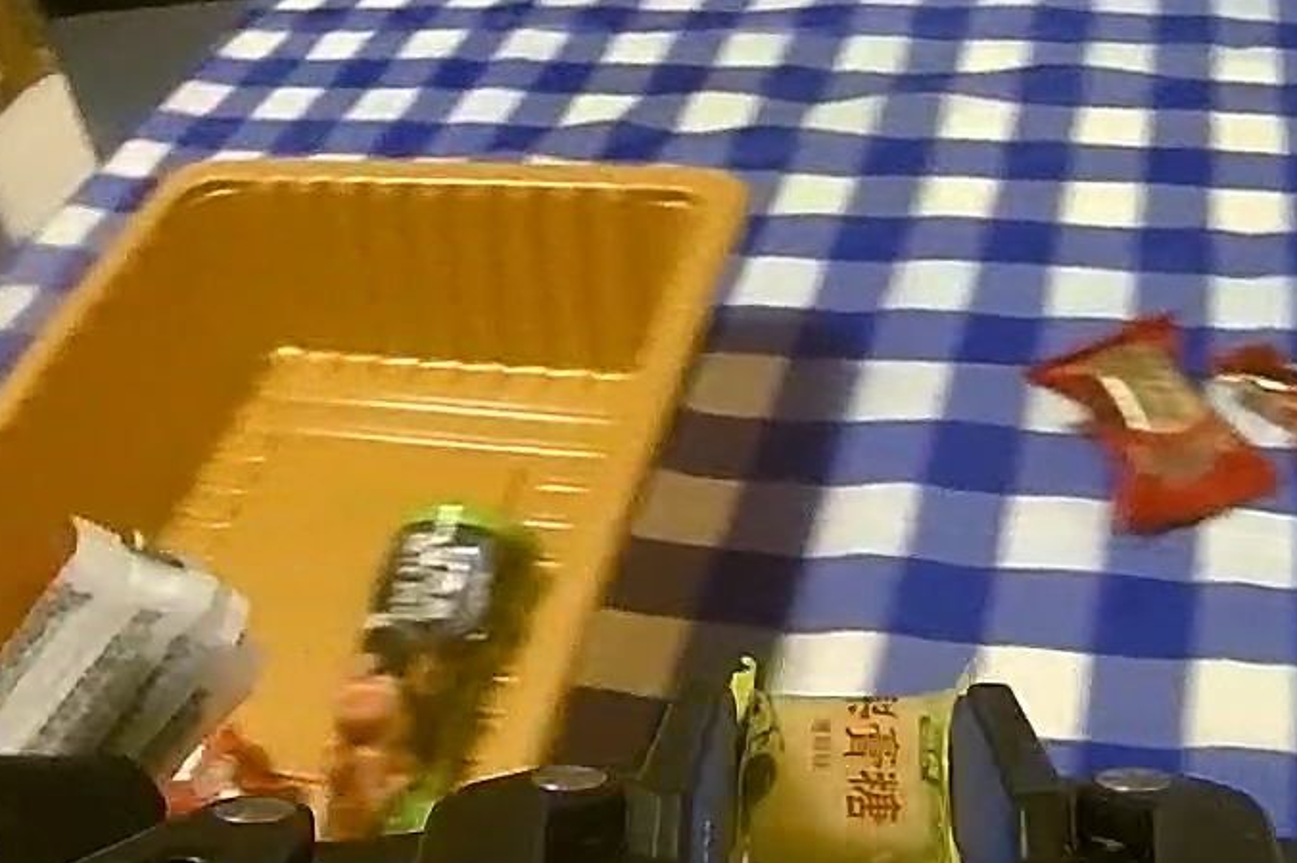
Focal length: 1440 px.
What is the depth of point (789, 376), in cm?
46.8
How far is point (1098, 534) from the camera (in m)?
0.400
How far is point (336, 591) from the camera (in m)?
0.408
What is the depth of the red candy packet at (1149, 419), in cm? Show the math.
Actual size ≈ 6.1 cm
Edges: (1101, 340), (1209, 517)
Size in pixels = sqrt((1209 - 1101)^2 + (517 - 340)^2) = 207 px
Distance from the camera = focal length * actual size / size in pixels = 1440 * 6.1 / 207 = 42.4 cm
